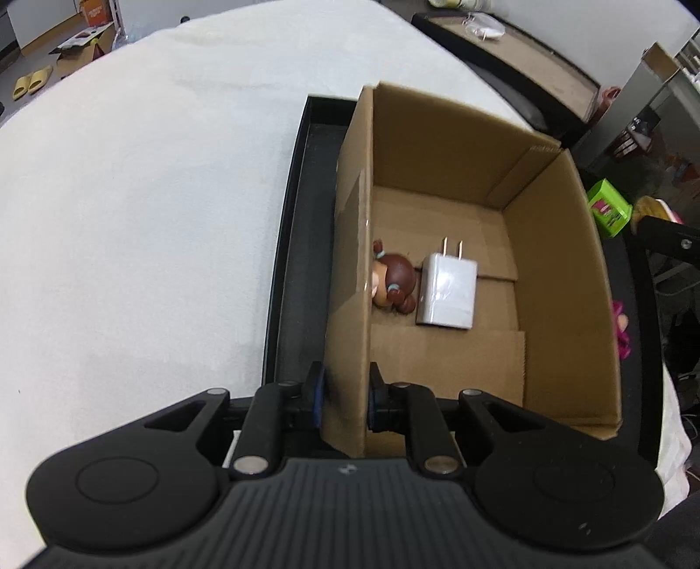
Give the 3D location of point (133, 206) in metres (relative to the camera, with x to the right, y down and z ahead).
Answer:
(-0.177, -0.071, 0.222)

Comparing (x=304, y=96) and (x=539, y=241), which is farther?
(x=304, y=96)

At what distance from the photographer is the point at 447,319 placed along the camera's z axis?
0.202m

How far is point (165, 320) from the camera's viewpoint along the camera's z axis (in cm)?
19.9

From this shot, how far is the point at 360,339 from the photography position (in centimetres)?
11.8

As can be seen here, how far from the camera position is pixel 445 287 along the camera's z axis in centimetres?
20.5

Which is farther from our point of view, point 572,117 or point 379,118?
point 572,117

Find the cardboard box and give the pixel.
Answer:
(438, 184)

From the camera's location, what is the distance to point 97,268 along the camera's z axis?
20.0 cm

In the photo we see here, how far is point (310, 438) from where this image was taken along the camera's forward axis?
0.603ft

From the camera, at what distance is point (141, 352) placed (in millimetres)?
188

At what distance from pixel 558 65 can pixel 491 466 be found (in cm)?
93.0

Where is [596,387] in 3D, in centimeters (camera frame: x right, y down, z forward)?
(14.9, 5.7, 14.7)

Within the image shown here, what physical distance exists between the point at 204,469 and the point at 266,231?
197 mm

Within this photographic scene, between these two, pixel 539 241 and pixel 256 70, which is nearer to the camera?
pixel 539 241

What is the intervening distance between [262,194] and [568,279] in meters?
0.233

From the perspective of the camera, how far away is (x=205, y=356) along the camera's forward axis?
0.196 meters

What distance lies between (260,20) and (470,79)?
1.031 feet
